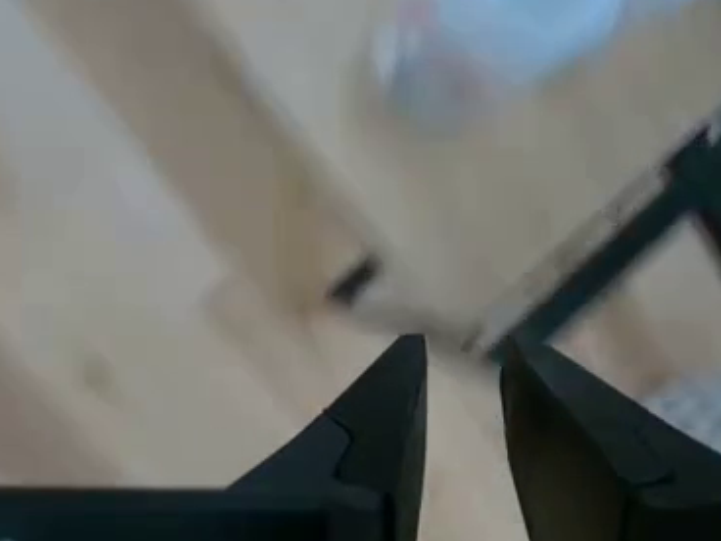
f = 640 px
Operator: Compared to the surface at (265, 6), how much farther from the lens is the surface at (147, 477) (inches)? Leave out the unit.
Robot: 5.5
Operator: Which sits further from the lens, the surface at (553, 471) or the surface at (643, 104)?
Robot: surface at (643, 104)
Operator: Which one is closer to the lens, the surface at (461, 334) or the surface at (355, 277), in this image?
Robot: surface at (461, 334)
Operator: What's the range from the camera to the surface at (187, 381) (inches)? Leave out the unit.
Robot: 11.5
